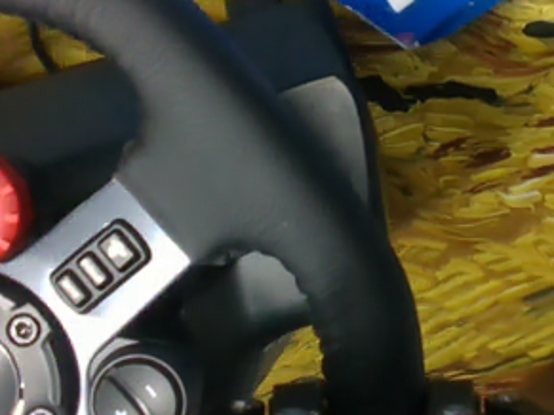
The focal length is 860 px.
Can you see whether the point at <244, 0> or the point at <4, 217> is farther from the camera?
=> the point at <244, 0>
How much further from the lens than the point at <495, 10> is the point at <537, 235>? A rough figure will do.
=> 15 cm
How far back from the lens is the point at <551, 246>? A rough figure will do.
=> 54 cm
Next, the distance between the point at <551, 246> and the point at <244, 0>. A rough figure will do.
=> 29 cm
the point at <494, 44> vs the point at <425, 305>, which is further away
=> the point at <425, 305>
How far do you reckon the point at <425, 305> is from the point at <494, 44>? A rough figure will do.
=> 23 cm
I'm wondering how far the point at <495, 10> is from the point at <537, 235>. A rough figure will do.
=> 19 cm
